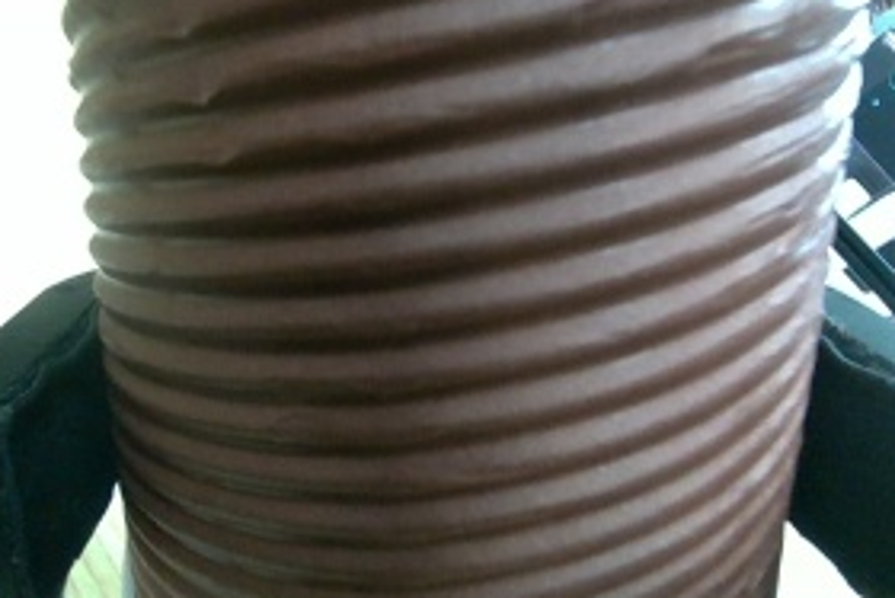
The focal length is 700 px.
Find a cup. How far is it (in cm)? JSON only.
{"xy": [461, 263], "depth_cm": 4.8}
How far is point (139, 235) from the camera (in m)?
0.057
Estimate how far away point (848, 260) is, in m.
1.064
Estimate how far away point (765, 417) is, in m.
0.060
